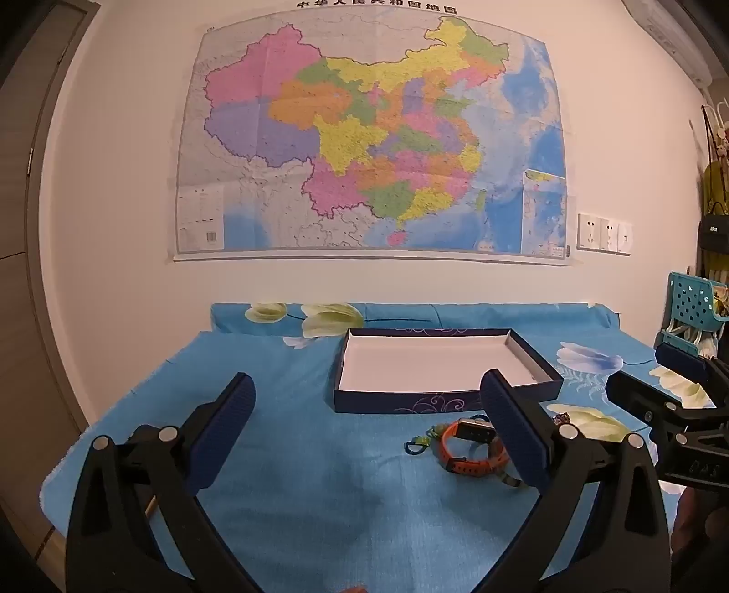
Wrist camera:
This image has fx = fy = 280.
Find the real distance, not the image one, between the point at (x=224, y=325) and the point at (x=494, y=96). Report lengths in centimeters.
Around 76.9 cm, point to point.
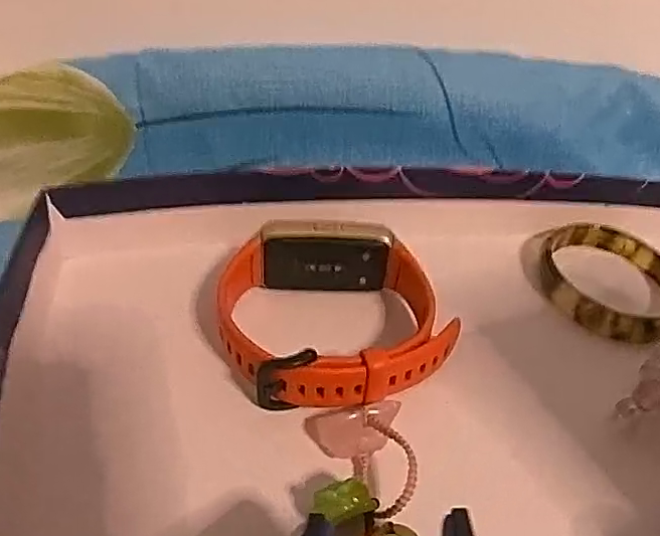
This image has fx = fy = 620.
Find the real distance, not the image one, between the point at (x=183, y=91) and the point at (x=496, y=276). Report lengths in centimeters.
Around 16.0 cm, point to point.
